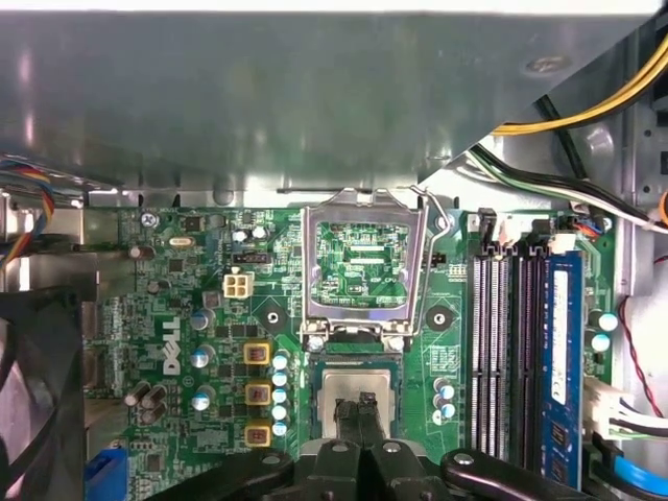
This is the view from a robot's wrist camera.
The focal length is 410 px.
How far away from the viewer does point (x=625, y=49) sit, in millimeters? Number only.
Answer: 193
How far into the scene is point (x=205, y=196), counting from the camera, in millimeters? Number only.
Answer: 193
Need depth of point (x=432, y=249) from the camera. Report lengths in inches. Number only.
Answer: 7.3
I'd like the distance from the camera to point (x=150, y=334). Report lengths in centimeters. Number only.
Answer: 18.7
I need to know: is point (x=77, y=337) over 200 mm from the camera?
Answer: No.
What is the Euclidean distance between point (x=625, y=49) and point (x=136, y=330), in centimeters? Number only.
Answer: 26.4
